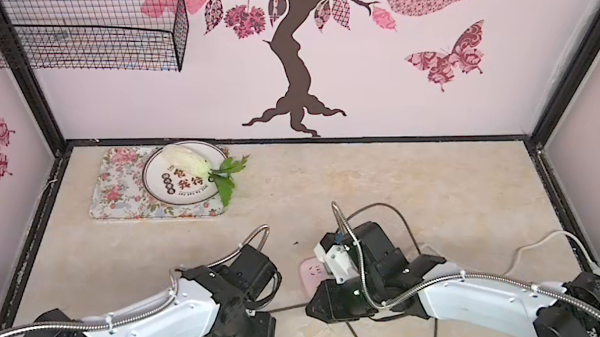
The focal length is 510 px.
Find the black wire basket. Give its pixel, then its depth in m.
(73, 8), 0.949 m
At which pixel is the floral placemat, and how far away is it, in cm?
(119, 192), 113.3 cm
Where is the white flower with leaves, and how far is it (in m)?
(191, 158), 1.126 m
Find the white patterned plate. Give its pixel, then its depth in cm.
(179, 173), 115.8 cm
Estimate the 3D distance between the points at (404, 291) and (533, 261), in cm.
50.8
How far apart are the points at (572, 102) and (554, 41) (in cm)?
15.1
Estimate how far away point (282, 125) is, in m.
1.235
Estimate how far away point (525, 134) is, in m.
1.275
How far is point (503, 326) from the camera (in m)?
0.561
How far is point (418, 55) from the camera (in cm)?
112.5
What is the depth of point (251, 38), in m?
1.074
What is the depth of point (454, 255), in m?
1.028
